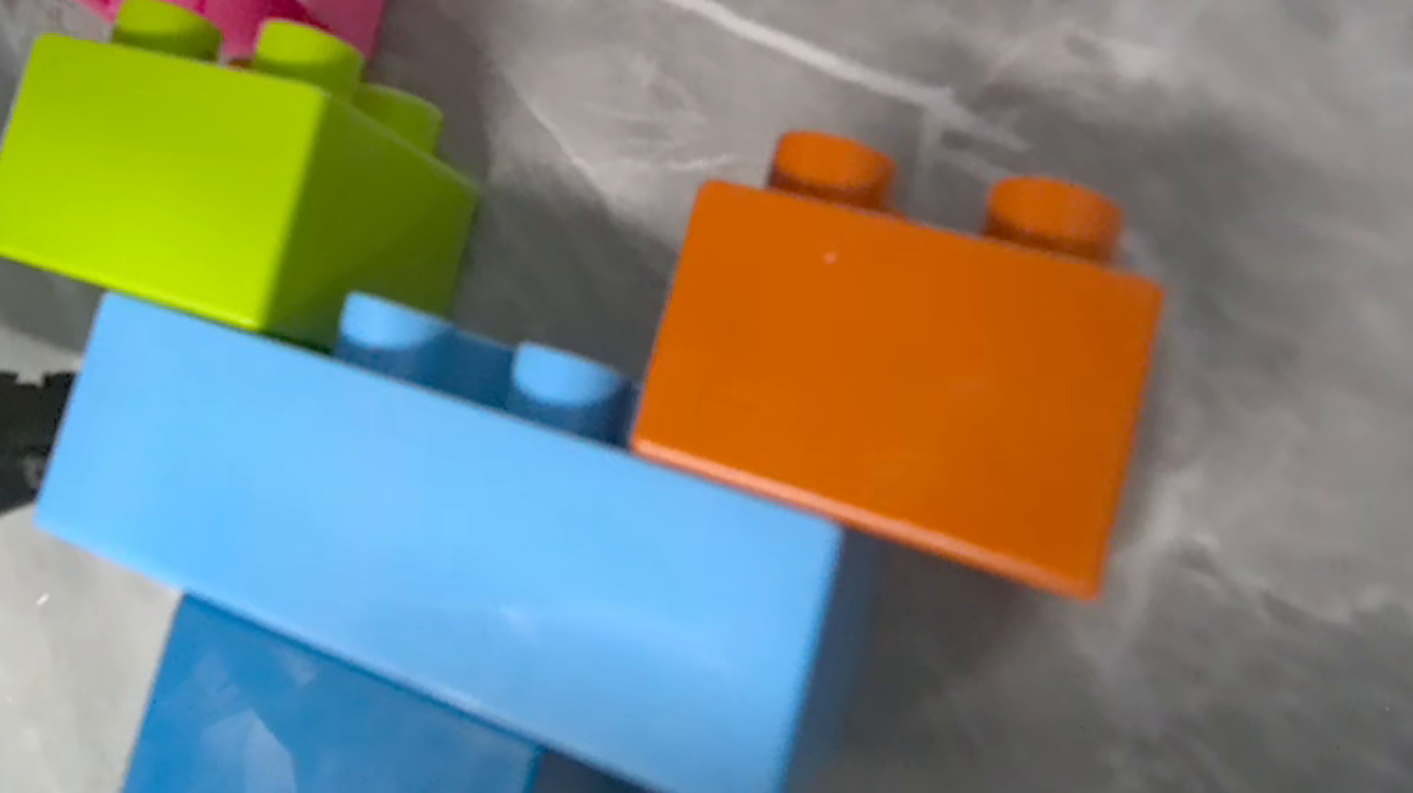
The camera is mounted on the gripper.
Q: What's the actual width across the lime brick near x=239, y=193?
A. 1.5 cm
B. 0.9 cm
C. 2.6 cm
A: C.
